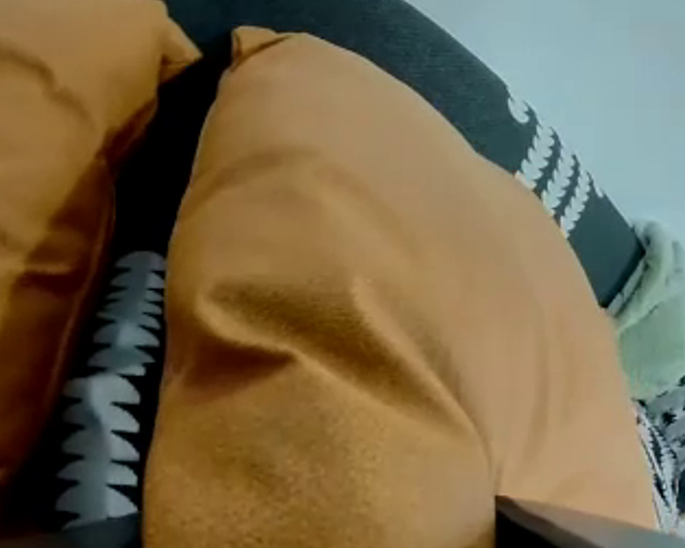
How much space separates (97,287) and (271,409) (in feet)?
0.48

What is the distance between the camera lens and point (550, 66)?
1.293 feet

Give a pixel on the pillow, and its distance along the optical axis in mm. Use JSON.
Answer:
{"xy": [313, 324], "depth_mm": 89}

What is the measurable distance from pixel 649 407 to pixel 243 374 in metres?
0.99

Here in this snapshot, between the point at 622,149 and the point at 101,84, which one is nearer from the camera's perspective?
the point at 101,84

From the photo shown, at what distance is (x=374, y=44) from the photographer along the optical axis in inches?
11.81

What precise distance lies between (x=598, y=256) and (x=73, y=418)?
78.7 cm

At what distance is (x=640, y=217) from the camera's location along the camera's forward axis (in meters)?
0.64

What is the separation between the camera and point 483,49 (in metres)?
0.37

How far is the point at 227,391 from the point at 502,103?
438 mm

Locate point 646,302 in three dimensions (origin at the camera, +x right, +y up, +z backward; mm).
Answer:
(734, -38, -621)

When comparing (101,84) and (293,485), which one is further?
(101,84)

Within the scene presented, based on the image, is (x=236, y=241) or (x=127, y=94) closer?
(x=236, y=241)

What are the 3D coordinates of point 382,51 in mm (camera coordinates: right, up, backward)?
(37, 222, -305)

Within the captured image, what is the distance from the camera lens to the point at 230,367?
8.2 cm

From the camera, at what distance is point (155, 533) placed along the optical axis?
5.8 cm

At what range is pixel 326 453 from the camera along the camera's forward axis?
0.07 metres

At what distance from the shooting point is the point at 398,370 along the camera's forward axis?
3.32 inches
